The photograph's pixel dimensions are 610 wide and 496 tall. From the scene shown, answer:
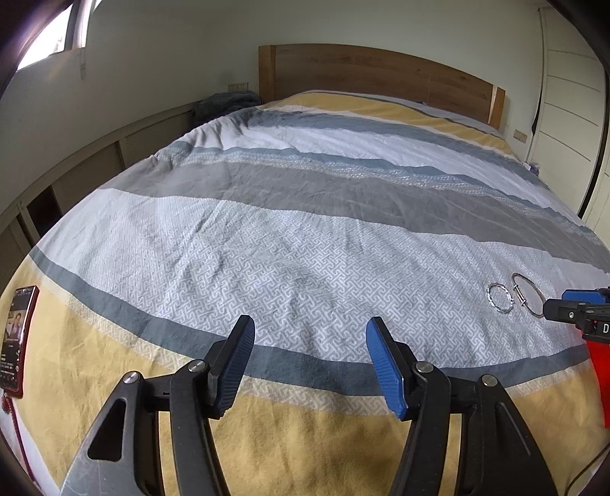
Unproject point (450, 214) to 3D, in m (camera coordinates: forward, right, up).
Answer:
(0.310, 0.214, 0.069)

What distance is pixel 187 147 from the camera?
489mm

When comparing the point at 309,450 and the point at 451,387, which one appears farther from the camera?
the point at 309,450

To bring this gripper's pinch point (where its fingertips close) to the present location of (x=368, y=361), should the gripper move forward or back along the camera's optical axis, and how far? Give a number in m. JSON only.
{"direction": "forward", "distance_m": 0.019}

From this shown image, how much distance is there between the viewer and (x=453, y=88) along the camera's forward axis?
43.15 inches

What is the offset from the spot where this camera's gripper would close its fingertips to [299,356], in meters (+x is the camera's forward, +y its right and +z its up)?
(0.018, -0.007, -0.030)

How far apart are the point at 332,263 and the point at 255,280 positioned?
0.073 metres

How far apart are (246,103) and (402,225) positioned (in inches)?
61.49

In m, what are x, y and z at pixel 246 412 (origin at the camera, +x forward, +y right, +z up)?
(0.115, -0.038, -0.091)

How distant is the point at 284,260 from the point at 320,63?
64.24 inches

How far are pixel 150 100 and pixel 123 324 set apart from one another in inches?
55.43

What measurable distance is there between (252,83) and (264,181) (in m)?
1.579

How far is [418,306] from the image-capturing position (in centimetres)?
18.5

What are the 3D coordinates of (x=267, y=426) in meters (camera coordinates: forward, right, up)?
(0.111, -0.025, -0.097)

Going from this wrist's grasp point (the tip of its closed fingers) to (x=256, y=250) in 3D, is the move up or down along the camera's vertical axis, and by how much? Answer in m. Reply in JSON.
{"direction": "up", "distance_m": 0.044}

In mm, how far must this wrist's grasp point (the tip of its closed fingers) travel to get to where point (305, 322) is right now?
41

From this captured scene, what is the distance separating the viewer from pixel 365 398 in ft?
0.426

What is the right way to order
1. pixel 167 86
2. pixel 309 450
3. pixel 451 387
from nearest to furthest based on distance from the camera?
pixel 451 387, pixel 309 450, pixel 167 86

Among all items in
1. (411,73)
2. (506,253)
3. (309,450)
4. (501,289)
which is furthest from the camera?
(411,73)

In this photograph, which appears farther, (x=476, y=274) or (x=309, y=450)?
(x=476, y=274)

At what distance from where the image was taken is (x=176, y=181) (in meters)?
0.347

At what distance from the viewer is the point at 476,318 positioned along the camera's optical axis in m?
0.173

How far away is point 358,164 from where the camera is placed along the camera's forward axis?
44.2 cm

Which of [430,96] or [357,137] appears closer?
[357,137]

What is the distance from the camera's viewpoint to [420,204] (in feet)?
1.072

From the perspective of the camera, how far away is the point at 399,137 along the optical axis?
684 millimetres

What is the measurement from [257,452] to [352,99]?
1389 mm
